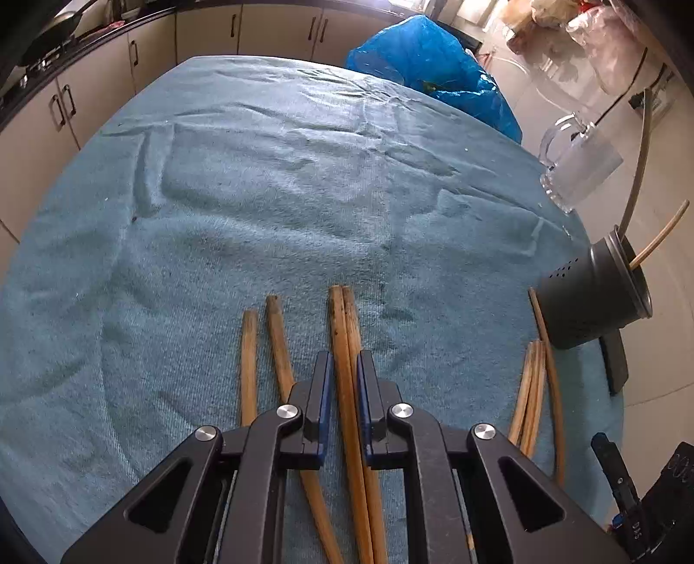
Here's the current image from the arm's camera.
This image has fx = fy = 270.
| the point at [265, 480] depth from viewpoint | 52 millimetres. |
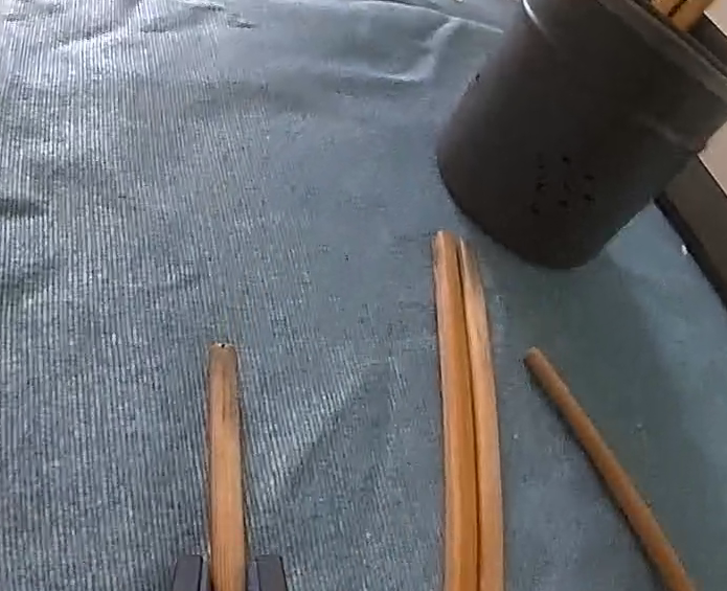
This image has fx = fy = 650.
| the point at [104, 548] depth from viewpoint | 114 millimetres. |
